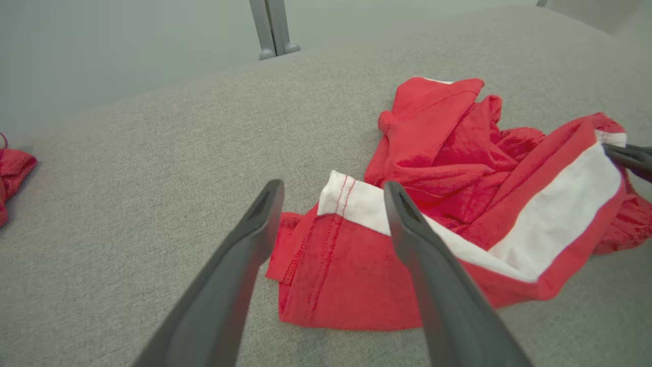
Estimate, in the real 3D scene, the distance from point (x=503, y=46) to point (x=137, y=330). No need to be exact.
20 in
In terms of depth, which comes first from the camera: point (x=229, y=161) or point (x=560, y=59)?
point (x=229, y=161)
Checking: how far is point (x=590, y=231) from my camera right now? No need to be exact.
6 in
